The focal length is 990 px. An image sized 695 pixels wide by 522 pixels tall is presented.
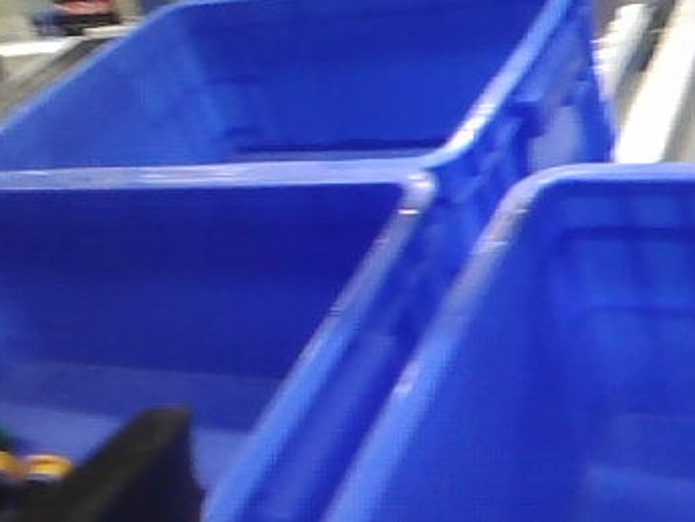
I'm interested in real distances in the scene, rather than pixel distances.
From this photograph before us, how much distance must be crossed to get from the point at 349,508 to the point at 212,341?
35.2cm

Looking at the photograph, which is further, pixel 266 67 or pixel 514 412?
pixel 266 67

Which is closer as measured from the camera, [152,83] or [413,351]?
[413,351]

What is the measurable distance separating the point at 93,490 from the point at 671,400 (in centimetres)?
48.6

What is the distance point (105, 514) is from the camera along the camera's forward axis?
0.298 feet

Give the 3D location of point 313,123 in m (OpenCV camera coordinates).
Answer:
(-0.033, -0.132, 0.956)

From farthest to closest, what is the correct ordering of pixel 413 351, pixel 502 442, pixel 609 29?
pixel 609 29, pixel 413 351, pixel 502 442

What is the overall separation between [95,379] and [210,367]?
0.099 metres

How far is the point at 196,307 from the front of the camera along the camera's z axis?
67.1 cm

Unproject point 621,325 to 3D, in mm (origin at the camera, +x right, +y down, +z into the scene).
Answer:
(145, 34, 519)

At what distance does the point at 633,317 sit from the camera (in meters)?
0.512

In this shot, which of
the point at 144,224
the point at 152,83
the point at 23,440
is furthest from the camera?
the point at 152,83

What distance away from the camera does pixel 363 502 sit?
34.9 cm

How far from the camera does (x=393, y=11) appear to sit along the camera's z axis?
84.4 centimetres

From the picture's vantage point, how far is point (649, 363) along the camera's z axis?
0.527 metres

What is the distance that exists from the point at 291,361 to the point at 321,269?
0.094 metres

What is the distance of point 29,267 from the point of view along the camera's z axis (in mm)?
725

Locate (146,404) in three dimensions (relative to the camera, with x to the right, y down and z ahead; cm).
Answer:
(-13.8, 9.8, 71.1)

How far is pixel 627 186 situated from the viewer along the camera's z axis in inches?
18.36

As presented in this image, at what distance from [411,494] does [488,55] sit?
533 mm

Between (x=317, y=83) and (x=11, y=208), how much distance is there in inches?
13.08

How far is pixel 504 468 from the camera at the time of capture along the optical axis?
441 millimetres
